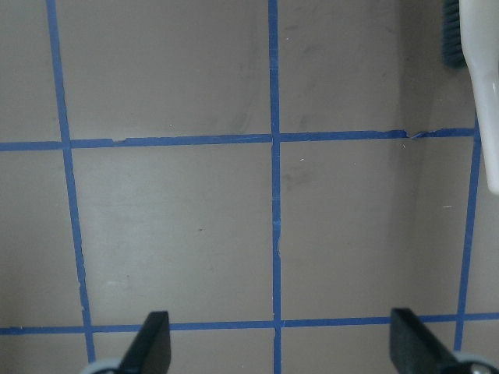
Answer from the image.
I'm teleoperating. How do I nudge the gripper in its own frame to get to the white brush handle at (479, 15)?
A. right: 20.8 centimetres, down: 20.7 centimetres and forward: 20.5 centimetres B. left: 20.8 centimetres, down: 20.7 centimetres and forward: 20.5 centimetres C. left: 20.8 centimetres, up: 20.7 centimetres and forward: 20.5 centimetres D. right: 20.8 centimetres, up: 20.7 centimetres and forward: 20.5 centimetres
D
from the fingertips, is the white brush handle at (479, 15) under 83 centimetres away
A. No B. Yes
B
